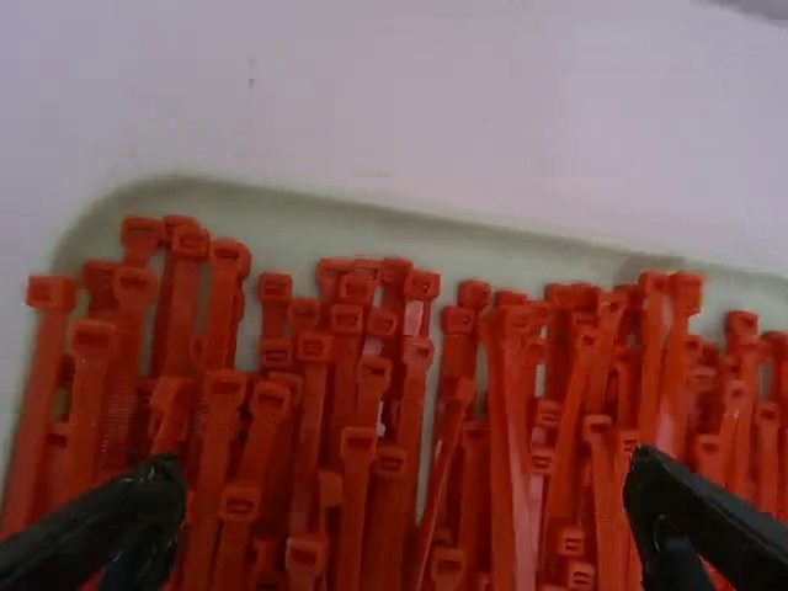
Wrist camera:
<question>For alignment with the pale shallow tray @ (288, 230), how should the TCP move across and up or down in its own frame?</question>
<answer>3.5 cm to the left, 2.8 cm up</answer>
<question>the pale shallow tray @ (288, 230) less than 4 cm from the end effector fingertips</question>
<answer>no</answer>
